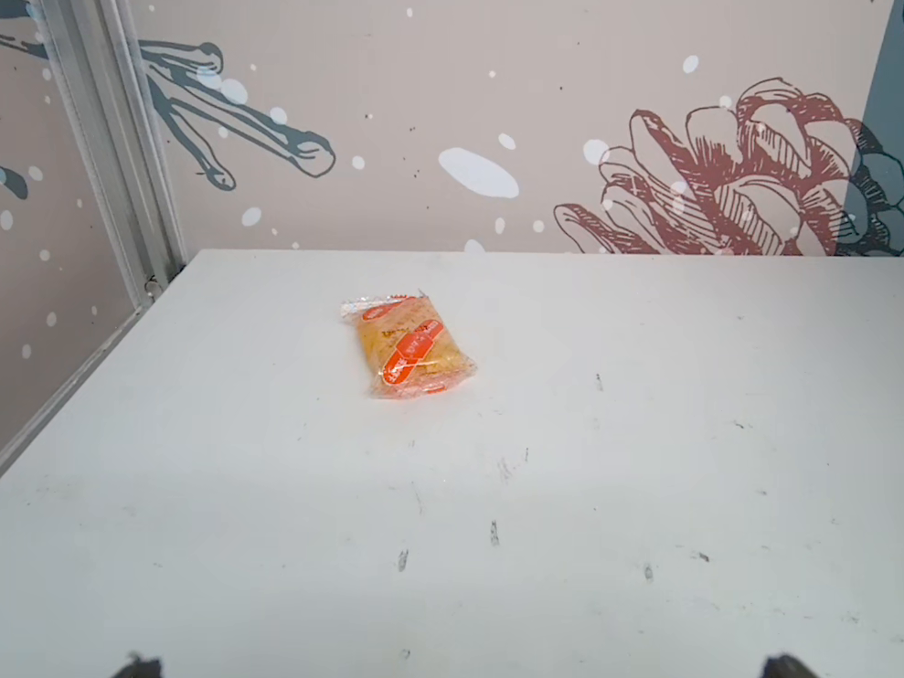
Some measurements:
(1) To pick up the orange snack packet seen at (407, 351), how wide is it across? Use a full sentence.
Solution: Edge to edge, the orange snack packet seen at (407, 351) spans 4.8 cm.
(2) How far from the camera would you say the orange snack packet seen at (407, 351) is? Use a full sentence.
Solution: Seen from the camera, the orange snack packet seen at (407, 351) lies at a depth of 33.9 cm.
